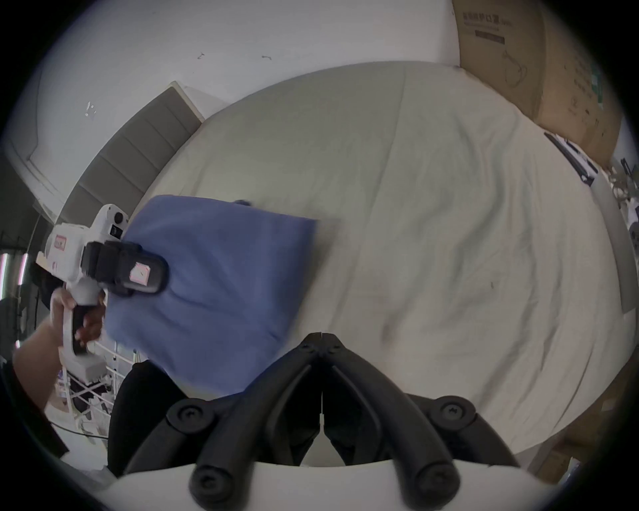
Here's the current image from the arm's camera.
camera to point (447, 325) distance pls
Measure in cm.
12.6cm
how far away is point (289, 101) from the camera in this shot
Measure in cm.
43.0cm
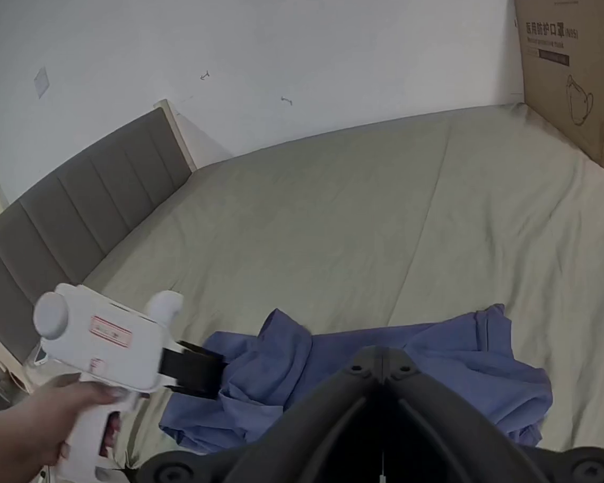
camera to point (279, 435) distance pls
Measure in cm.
6.3cm
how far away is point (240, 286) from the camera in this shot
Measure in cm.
52.8cm
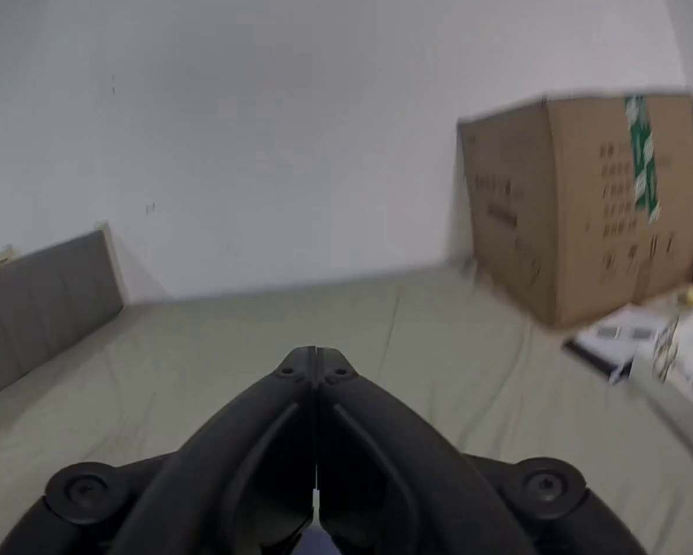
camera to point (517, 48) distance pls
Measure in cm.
95.2cm
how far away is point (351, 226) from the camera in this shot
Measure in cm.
121.3cm
